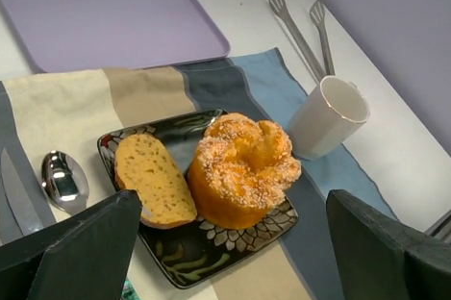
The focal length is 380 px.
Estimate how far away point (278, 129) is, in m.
0.425
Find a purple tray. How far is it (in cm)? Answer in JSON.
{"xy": [77, 15], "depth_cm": 52.1}
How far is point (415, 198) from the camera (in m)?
0.642
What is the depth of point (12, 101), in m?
0.389
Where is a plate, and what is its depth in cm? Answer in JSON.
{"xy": [192, 251], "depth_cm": 39.7}
